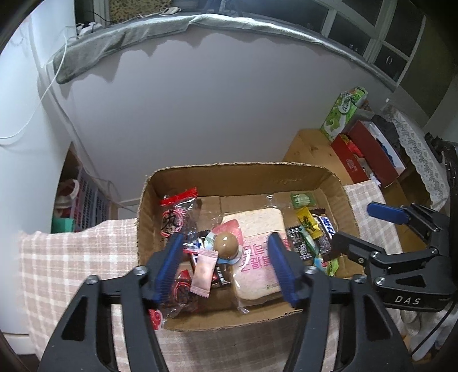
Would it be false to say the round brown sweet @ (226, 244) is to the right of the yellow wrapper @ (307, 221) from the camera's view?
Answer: yes
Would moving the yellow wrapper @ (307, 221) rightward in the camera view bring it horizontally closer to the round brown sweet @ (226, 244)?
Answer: no
